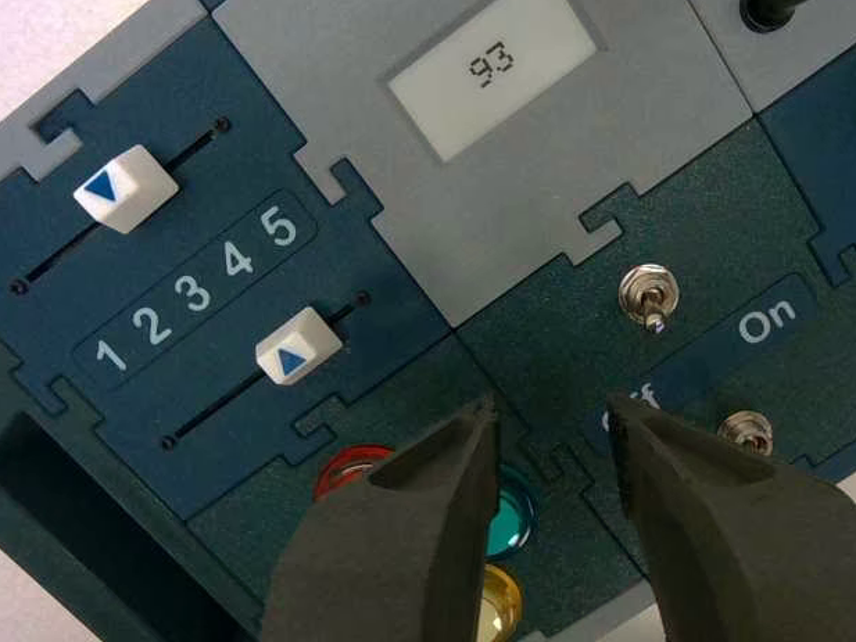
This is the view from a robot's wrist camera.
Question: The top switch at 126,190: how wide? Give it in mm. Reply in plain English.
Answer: To fit around the top switch at 126,190, the fingers should spread 19 millimeters.

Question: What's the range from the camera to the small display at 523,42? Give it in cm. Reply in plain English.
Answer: The small display at 523,42 sits 14.8 centimeters from the camera.

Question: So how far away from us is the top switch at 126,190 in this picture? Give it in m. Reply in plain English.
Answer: The top switch at 126,190 lies at roughly 0.136 meters from the camera.

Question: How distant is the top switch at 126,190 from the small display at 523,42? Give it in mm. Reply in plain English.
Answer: The straight-line distance between the small display at 523,42 and the top switch at 126,190 is 100 millimeters.

